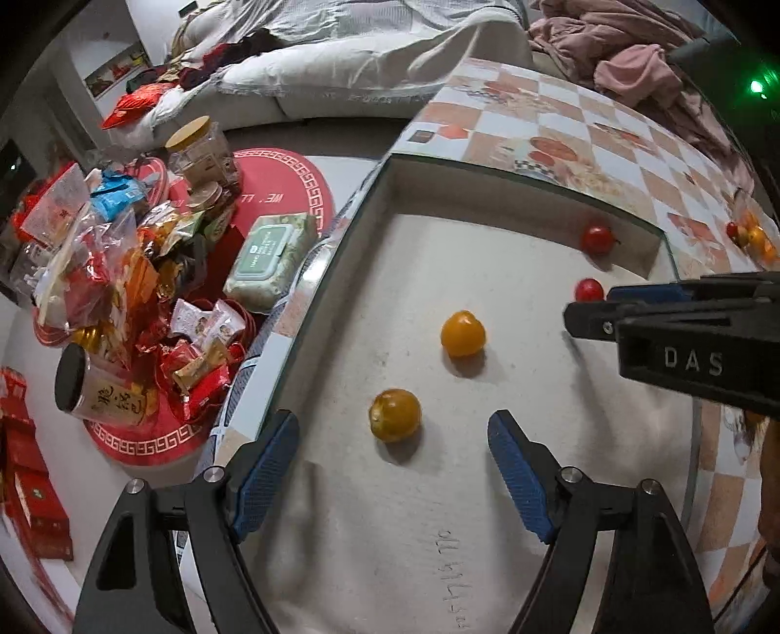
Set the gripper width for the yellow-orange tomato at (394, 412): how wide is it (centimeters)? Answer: 2.2 centimeters
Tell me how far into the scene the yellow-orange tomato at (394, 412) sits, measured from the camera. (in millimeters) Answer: 121 millimeters
